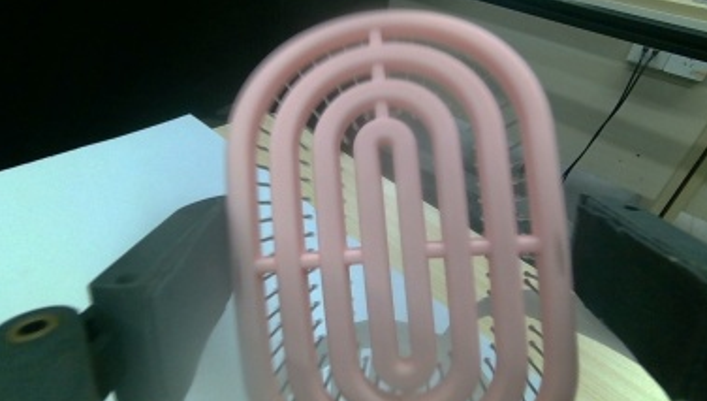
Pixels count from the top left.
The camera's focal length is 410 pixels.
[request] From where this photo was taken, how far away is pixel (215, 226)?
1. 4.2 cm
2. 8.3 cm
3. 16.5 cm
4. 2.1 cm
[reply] 2
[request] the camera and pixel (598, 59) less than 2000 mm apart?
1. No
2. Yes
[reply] 2
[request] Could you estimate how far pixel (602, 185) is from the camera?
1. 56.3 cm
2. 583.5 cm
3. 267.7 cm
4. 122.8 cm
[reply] 4
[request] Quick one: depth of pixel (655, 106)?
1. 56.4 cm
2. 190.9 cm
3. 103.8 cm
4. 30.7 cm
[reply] 3
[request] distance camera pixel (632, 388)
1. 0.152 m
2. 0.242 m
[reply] 2
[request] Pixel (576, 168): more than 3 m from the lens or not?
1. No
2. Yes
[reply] 1
